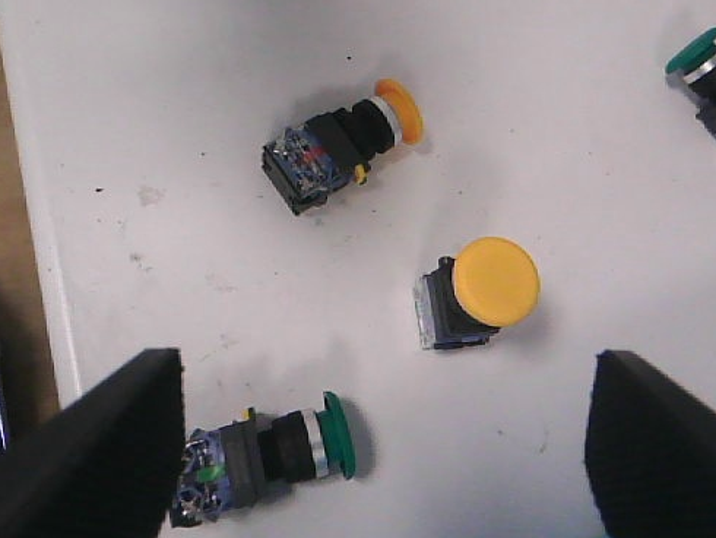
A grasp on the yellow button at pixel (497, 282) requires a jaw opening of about 37 mm.
